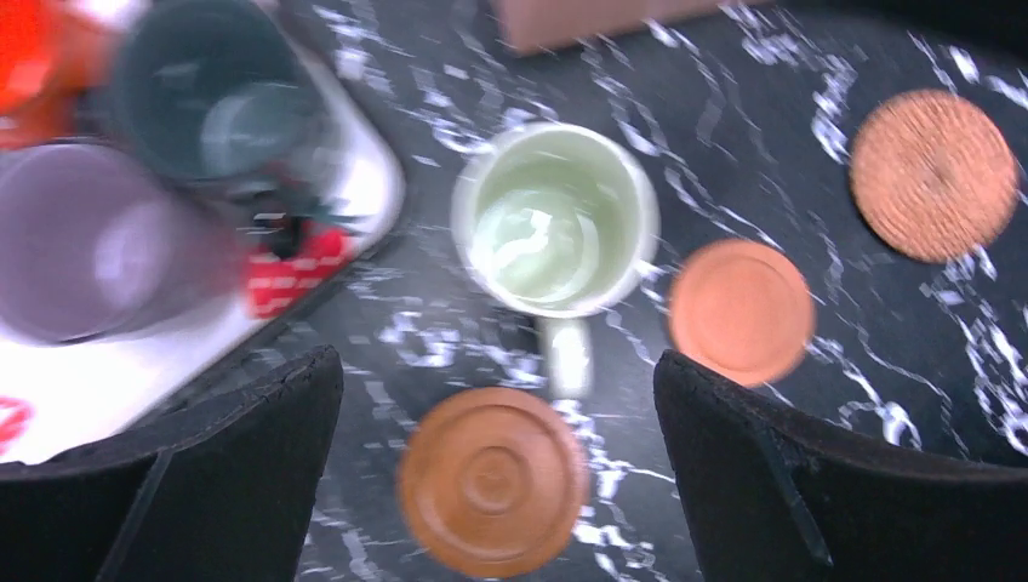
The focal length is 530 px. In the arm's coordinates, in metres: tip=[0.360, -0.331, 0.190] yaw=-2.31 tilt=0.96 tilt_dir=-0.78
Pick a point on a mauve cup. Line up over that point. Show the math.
Mauve cup: pixel (119, 257)
Where the gripper would land: (484, 349)
Error right in the image ~ -0.180 m
Error up in the image ~ 0.044 m
Image right, in the arm's axes = (cos(yaw), sin(yaw)) = (cos(-2.31), sin(-2.31)) = (-0.674, -0.739)
Image up, in the arm's axes = (-sin(yaw), cos(yaw)) = (0.739, -0.674)
Move = error right * image right + error up * image up = -0.180 * (-0.674, -0.739) + 0.044 * (0.739, -0.674) = (0.154, 0.103) m
New position = tip + move = (0.360, -0.331) + (0.154, 0.103) = (0.514, -0.228) m
Distance to move = sqrt(0.154**2 + 0.103**2) = 0.185 m
Lined up before moving (within 0.02 m)? 0.185 >= 0.02, so no
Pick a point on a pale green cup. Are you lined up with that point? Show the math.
Pale green cup: pixel (554, 218)
Where the gripper would land: (484, 349)
Error right in the image ~ 0.041 m
Error up in the image ~ 0.079 m
Image right, in the arm's axes = (cos(yaw), sin(yaw)) = (cos(-2.31), sin(-2.31)) = (-0.674, -0.739)
Image up, in the arm's axes = (-sin(yaw), cos(yaw)) = (0.739, -0.674)
Move = error right * image right + error up * image up = 0.041 * (-0.674, -0.739) + 0.079 * (0.739, -0.674) = (0.031, -0.084) m
New position = tip + move = (0.360, -0.331) + (0.031, -0.084) = (0.391, -0.415) m
Distance to move = sqrt(0.031**2 + (-0.084)**2) = 0.090 m
Lined up (within 0.02 m)? 0.090 >= 0.02, so no
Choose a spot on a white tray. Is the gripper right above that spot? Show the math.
White tray: pixel (91, 384)
Where the gripper would land: (484, 349)
Error right in the image ~ -0.231 m
Error up in the image ~ -0.021 m
Image right, in the arm's axes = (cos(yaw), sin(yaw)) = (cos(-2.31), sin(-2.31)) = (-0.674, -0.739)
Image up, in the arm's axes = (-sin(yaw), cos(yaw)) = (0.739, -0.674)
Move = error right * image right + error up * image up = -0.231 * (-0.674, -0.739) + (-0.021) * (0.739, -0.674) = (0.140, 0.185) m
New position = tip + move = (0.360, -0.331) + (0.140, 0.185) = (0.500, -0.146) m
Distance to move = sqrt(0.140**2 + 0.185**2) = 0.232 m
Lined up (within 0.02 m)? 0.232 >= 0.02, so no
